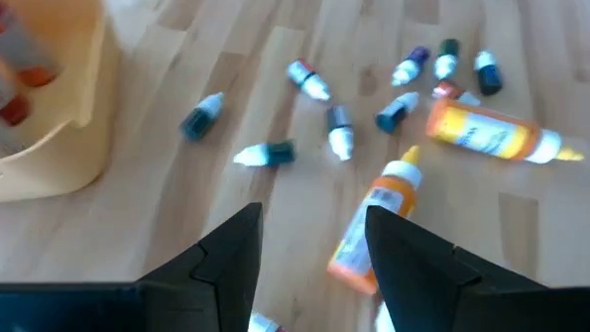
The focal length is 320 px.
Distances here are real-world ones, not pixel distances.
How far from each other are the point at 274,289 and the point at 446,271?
18.5cm

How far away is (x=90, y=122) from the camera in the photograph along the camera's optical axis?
230 mm

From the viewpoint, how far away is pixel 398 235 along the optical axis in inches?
3.30

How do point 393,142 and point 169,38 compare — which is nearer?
point 393,142

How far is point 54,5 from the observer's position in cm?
30.1

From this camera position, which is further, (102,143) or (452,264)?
(102,143)

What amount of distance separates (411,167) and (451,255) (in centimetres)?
18.1

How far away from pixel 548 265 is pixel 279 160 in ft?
0.732

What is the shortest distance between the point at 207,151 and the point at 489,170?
0.246 meters

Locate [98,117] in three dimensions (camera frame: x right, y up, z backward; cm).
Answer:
(-15.2, 3.8, -24.5)

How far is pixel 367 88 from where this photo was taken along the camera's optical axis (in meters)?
0.315

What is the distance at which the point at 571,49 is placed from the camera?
1.139 ft

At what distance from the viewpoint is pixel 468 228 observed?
256 mm

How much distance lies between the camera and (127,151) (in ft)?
0.909

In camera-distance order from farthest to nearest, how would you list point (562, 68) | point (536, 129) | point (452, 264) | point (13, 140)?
point (562, 68)
point (536, 129)
point (13, 140)
point (452, 264)

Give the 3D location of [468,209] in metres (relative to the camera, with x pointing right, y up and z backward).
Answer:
(0.142, -0.036, -0.263)

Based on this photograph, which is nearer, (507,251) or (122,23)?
(507,251)

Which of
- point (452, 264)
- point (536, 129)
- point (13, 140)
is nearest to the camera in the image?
point (452, 264)

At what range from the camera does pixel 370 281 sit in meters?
0.208

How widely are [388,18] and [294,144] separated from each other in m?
0.196

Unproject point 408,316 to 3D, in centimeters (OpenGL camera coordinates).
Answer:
(2.8, -3.8, -8.0)

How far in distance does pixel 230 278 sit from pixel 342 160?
222 millimetres

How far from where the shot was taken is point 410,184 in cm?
23.8
